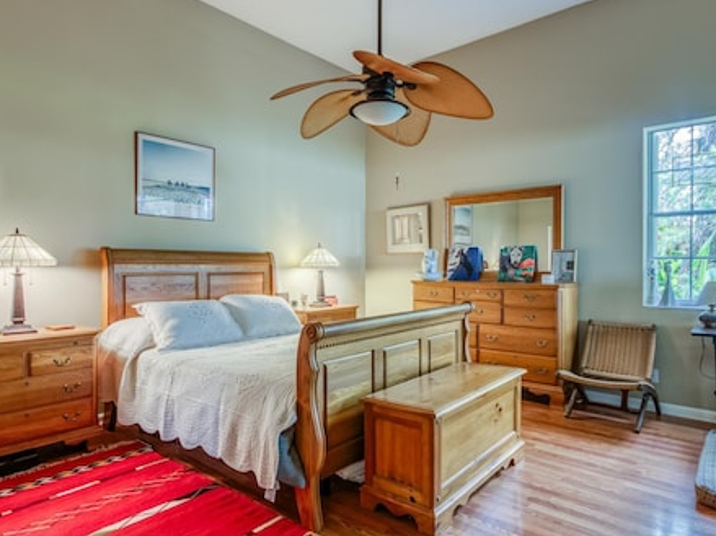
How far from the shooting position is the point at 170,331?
10.7 ft

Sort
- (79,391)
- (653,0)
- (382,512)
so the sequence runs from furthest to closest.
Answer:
(653,0), (79,391), (382,512)

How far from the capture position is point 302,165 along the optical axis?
5.22 m

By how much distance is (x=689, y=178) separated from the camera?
3.86 metres

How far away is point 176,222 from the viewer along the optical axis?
415 centimetres

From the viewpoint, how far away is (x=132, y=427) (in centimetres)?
354

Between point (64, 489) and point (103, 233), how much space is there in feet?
6.06

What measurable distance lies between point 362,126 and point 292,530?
4832 mm

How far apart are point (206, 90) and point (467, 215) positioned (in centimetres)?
285

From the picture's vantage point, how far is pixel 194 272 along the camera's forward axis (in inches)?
163

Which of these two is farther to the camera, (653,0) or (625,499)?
(653,0)

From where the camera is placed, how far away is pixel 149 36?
396 centimetres

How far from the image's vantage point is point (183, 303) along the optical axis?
354 centimetres

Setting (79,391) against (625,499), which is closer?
(625,499)

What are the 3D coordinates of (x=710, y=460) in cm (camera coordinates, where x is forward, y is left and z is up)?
(274, -205, -112)

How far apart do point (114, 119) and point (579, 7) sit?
4.15m

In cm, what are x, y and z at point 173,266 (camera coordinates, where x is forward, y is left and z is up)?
(400, 153, 1)

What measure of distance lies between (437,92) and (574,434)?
8.64ft

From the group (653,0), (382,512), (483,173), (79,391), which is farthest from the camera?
(483,173)

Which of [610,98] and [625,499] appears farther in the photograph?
[610,98]

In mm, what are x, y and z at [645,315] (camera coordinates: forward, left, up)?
(3968, -2425, -399)

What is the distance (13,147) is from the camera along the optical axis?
3.27m

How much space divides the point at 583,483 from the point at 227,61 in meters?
4.43
